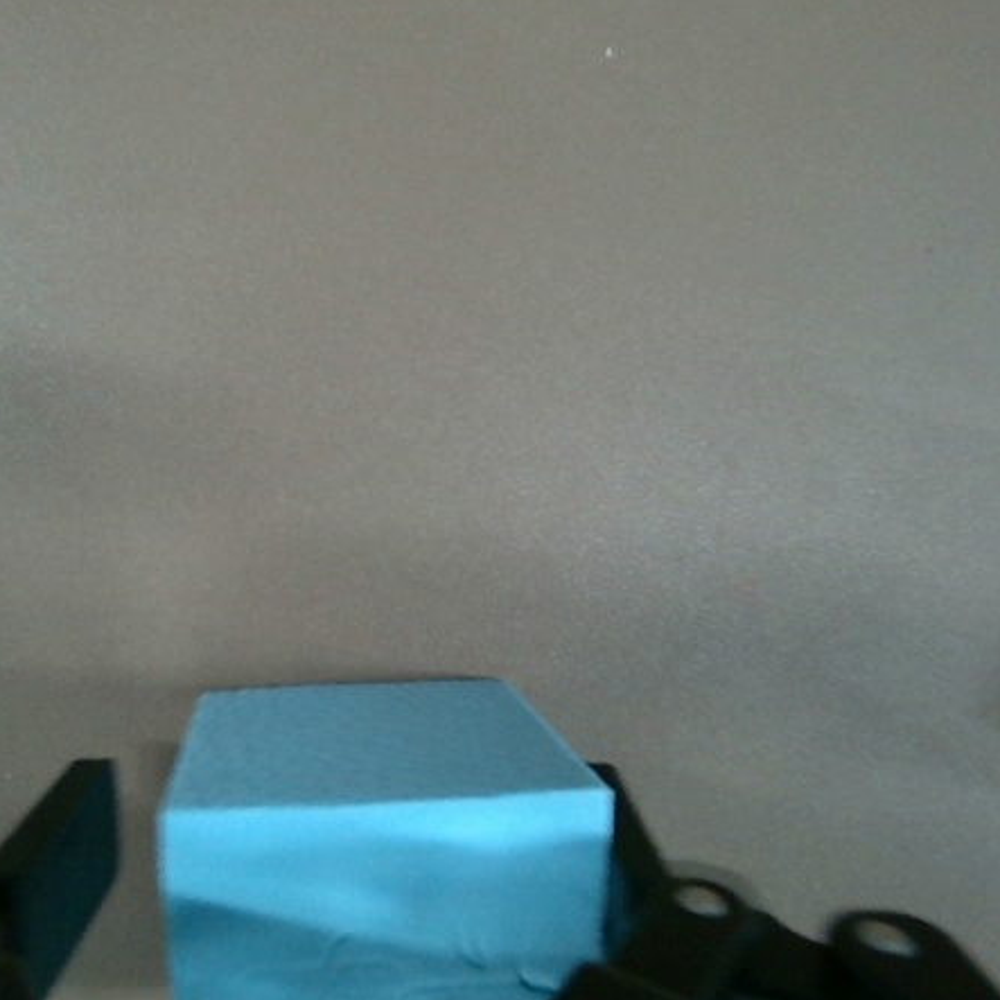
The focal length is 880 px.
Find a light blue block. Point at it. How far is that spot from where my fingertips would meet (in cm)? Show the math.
Where the fingertips would meet: at (342, 821), depth: about 16.4 cm
Light blue block: at (387, 852), depth: about 11.0 cm
Forward = object depth - fingertip depth = 11.0 - 16.4 = -5.4 cm
Right of the fingertips: about 0.9 cm
Down from the fingertips: about -1.7 cm
Total distance = sqrt(forward^2 + right^2 + down^2) = sqrt((-5.4)^2 + 0.9^2 + (-1.7)^2) = 5.7 cm
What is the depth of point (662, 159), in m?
0.18
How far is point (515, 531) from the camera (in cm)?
17.5
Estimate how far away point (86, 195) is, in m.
0.16
